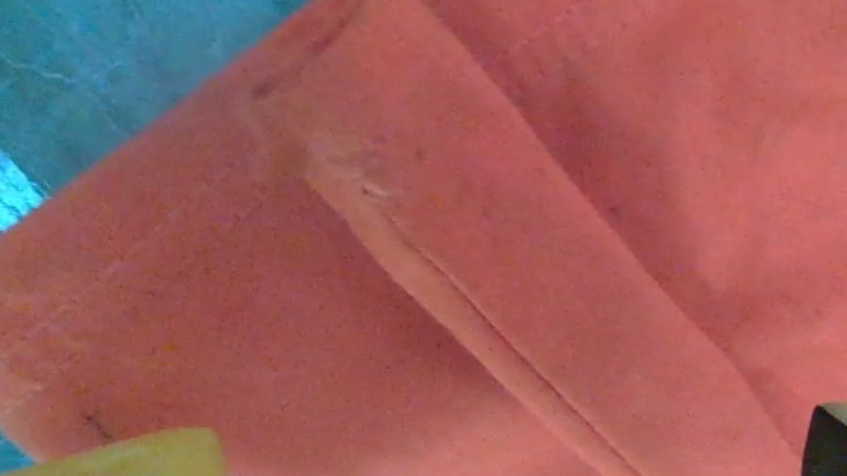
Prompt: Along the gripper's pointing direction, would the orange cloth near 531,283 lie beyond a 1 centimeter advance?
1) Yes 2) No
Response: 1

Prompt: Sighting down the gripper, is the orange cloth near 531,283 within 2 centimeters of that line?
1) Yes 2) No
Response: 1

